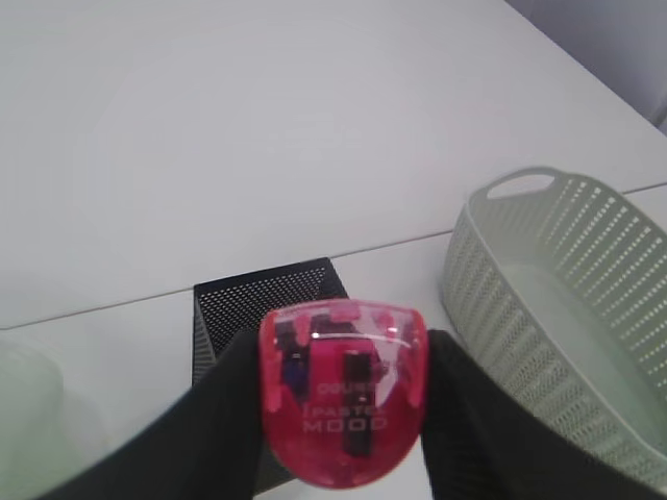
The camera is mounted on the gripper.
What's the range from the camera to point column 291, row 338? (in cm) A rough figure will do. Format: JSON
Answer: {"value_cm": 11}
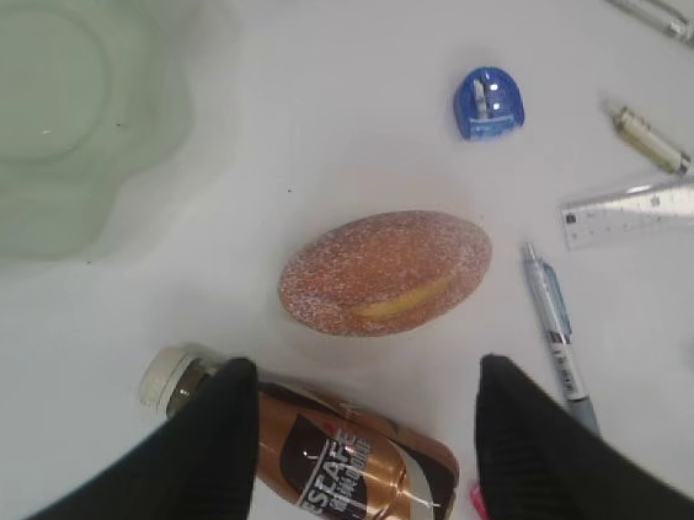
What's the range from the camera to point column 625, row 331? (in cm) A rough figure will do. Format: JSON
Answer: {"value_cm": 36}
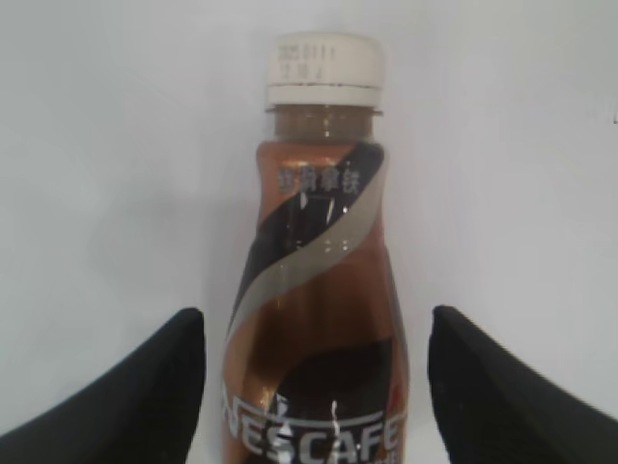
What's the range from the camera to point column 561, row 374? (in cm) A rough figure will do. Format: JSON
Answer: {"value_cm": 20}
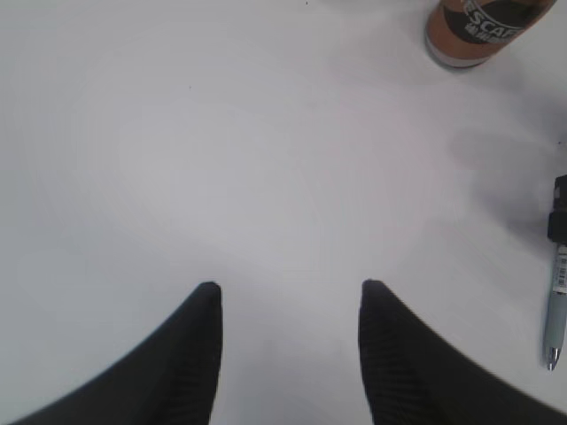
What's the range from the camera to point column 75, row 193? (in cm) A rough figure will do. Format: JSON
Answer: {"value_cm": 29}
